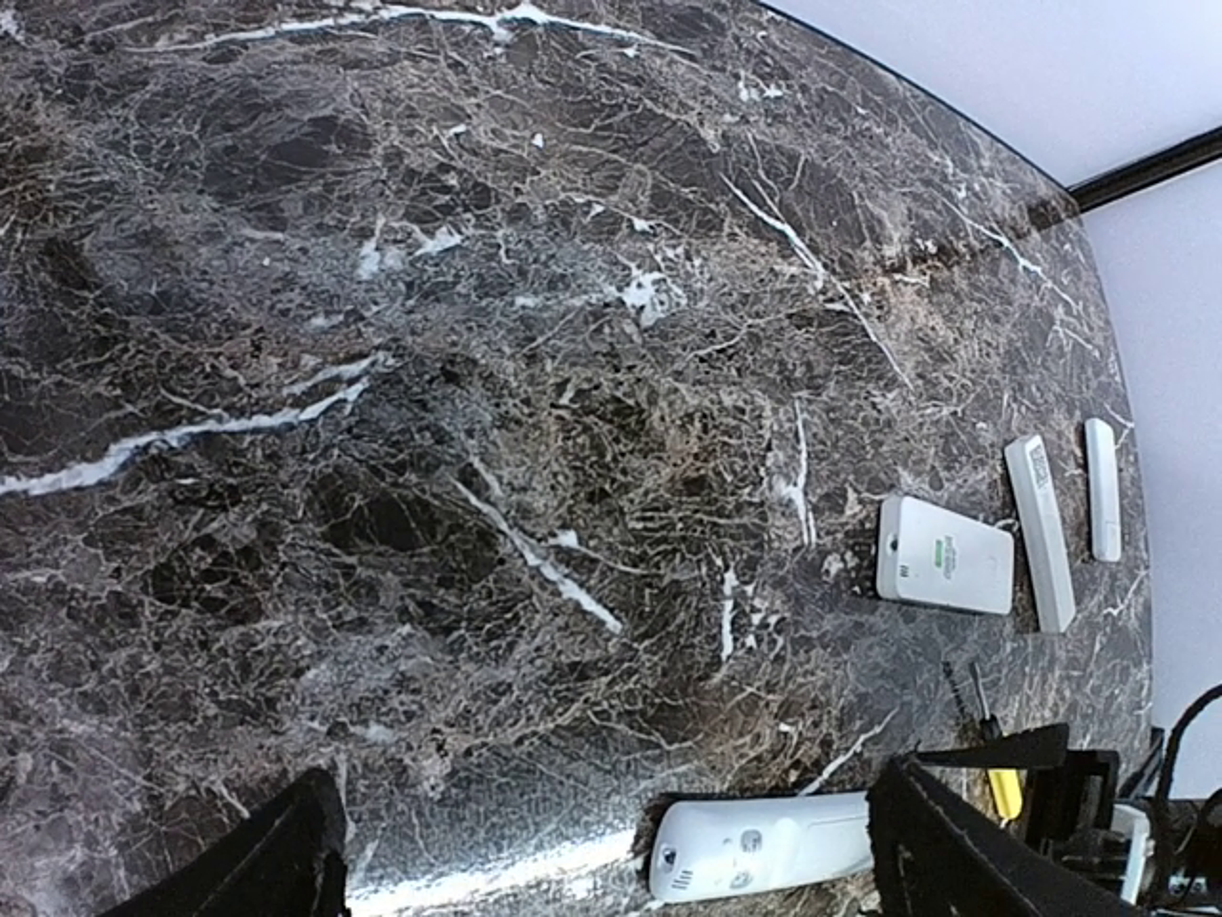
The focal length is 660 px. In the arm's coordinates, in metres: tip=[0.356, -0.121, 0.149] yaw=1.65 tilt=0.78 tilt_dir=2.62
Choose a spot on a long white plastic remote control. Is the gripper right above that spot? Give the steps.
Long white plastic remote control: pixel (1028, 467)
Where the gripper would land: (415, 691)
Offset right in the picture: about 0.401 m
Offset up in the picture: about 0.104 m
Picture right, in the arm's axes = (cos(yaw), sin(yaw)) = (cos(1.65), sin(1.65)) = (-0.079, 0.997)
Picture up, in the arm's axes = (-sin(yaw), cos(yaw)) = (-0.997, -0.079)
Move = offset right * picture right + offset up * picture up = 0.401 * (-0.079, 0.997) + 0.104 * (-0.997, -0.079) = (-0.135, 0.392) m
Target = tip + move = (0.356, -0.121) + (-0.135, 0.392) = (0.221, 0.271) m
Length of the move = sqrt((-0.135)^2 + 0.392^2) = 0.415 m
Lined up (within 0.02 m)? 0.415 >= 0.02, so no
